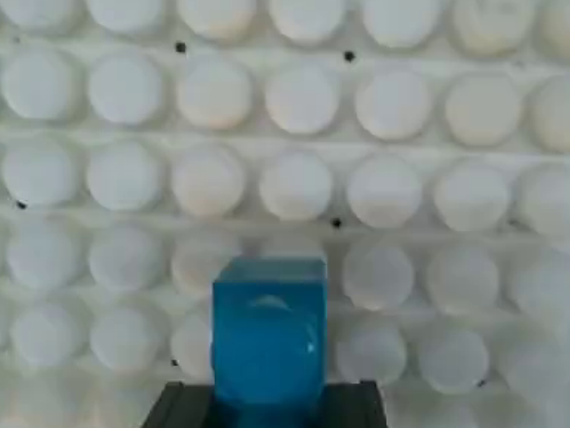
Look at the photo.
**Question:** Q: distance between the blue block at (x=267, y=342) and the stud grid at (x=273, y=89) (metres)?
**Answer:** Just about 0.101 meters.

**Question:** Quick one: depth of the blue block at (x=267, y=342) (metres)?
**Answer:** The blue block at (x=267, y=342) sits about 0.130 meters away.

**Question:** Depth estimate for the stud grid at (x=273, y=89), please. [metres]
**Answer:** 0.201 meters, roughly.

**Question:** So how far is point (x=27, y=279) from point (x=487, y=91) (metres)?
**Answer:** Approximately 0.182 meters.

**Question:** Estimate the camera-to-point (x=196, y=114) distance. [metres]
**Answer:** Around 0.204 meters.

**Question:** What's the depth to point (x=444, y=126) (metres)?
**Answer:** The camera is 0.203 meters from point (x=444, y=126).

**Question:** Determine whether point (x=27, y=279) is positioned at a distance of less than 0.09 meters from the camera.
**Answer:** nope

